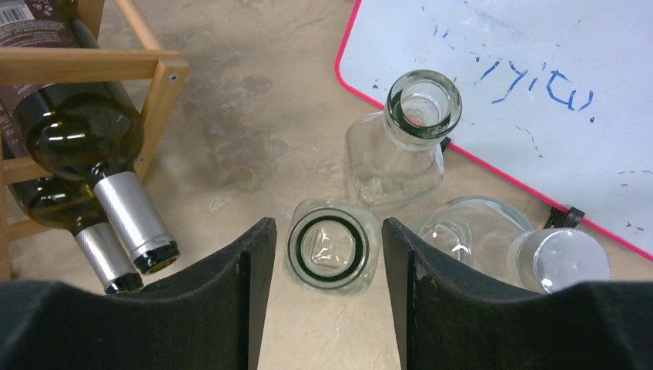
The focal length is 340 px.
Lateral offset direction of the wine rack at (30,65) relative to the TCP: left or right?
Left.

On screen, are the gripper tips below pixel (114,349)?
No.

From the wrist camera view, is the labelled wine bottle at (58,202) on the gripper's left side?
Yes.

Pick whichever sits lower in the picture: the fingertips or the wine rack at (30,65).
The fingertips.

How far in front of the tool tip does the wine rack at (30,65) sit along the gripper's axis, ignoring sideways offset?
8.5 centimetres.

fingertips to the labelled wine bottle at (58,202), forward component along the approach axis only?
9.0 centimetres.

